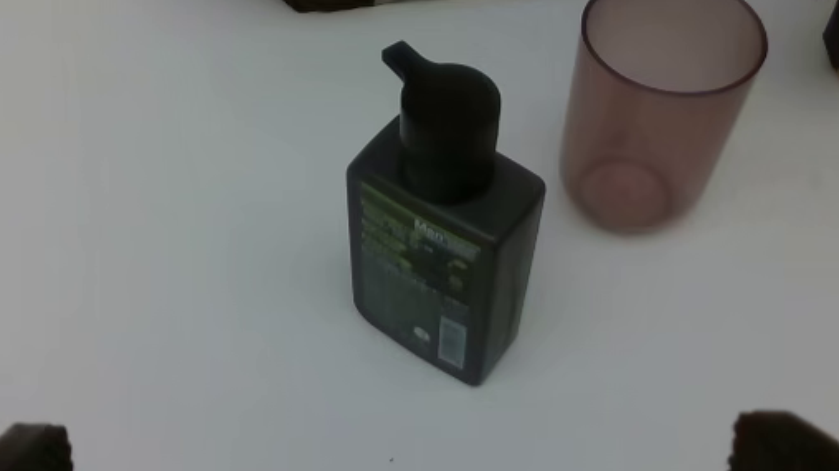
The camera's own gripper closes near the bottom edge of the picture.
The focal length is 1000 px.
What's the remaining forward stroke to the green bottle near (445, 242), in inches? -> 7.7 inches
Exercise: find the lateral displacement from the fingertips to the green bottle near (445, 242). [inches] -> 0.9 inches to the right
